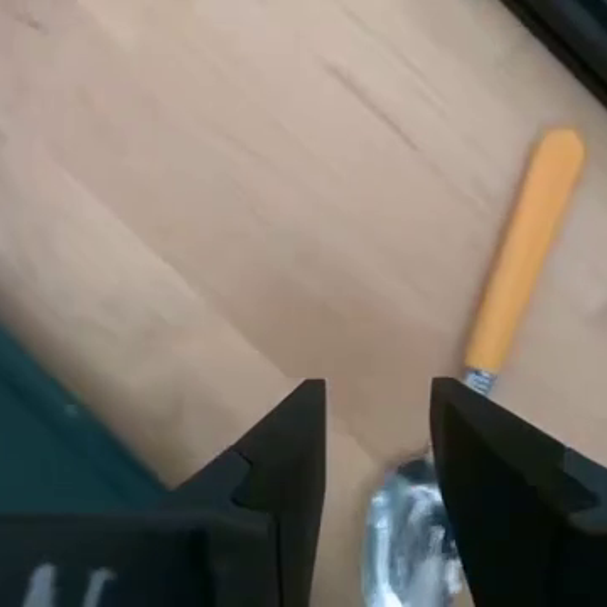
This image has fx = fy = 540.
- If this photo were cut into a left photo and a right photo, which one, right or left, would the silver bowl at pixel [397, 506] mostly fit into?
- Right
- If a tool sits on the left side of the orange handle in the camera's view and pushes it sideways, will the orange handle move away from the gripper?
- Yes
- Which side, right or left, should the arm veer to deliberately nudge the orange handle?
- Right
